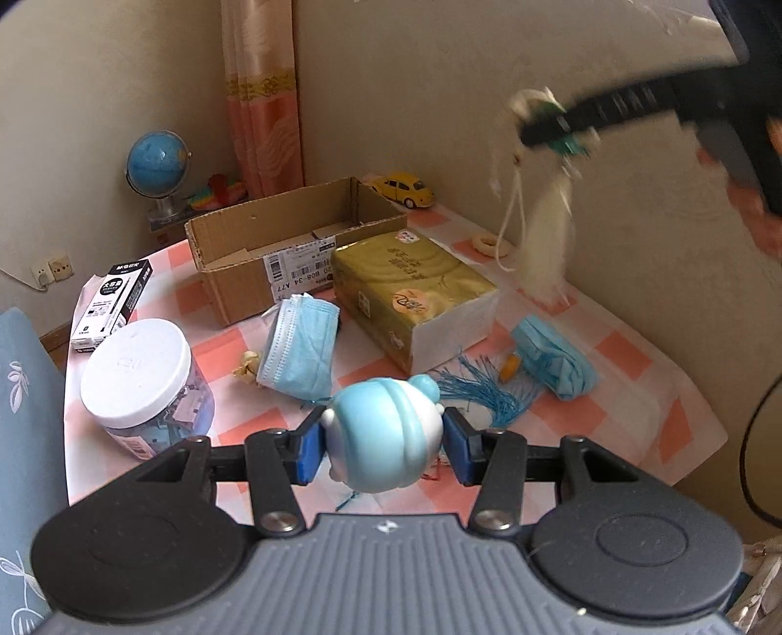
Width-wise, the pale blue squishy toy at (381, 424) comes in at 4.2 centimetres.
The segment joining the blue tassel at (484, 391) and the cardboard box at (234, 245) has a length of 34.2 centimetres.
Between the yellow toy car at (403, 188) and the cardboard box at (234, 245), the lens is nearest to the cardboard box.
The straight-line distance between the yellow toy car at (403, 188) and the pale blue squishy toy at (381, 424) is 49.3 centimetres.
